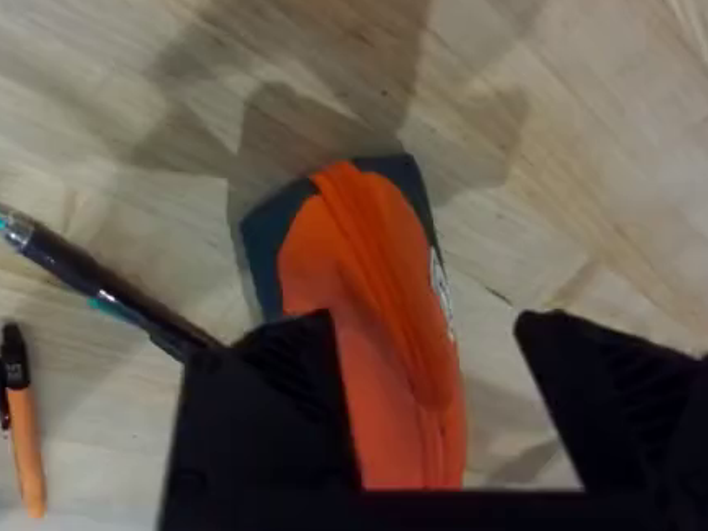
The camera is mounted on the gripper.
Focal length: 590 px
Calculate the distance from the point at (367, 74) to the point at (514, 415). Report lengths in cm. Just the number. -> 29.6
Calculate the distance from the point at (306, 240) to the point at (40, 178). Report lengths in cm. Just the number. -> 9.6
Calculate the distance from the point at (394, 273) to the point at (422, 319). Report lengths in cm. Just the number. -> 1.9
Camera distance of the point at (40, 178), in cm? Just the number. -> 19.9
